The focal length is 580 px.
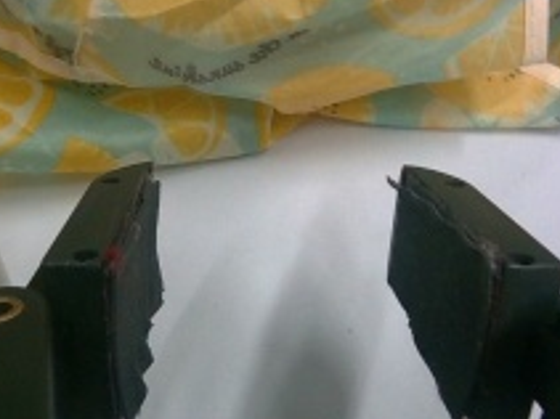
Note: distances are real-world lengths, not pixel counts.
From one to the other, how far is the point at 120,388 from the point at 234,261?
6.0 cm

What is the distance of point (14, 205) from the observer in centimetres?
12.7

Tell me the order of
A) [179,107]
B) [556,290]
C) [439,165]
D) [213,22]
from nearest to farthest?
[556,290], [213,22], [179,107], [439,165]

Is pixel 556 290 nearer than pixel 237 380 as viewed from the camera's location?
Yes

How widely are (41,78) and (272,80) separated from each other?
0.054 m

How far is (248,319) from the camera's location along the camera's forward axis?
0.403ft

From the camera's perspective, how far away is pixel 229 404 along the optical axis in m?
0.111

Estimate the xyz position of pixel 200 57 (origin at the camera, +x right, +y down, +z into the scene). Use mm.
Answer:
(-16, -31, 116)

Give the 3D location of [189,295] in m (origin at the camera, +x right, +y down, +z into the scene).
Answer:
(-0.020, 0.019, 0.123)

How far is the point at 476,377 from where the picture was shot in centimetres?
7.1

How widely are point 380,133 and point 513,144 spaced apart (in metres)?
0.038

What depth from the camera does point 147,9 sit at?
0.108 metres

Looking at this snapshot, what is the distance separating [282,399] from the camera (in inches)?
4.49

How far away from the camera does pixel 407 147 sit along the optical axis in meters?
0.161

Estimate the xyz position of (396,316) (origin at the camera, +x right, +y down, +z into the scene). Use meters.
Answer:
(0.025, 0.023, 0.130)

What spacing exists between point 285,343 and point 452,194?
5.4 cm

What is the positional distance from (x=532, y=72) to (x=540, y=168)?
0.026 metres

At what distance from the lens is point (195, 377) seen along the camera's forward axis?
11.3 cm

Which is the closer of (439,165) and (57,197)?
(57,197)

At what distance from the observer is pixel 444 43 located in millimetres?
134

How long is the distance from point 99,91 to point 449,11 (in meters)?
0.082

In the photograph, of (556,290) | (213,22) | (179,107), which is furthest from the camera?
(179,107)

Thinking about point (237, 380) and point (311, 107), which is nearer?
point (237, 380)
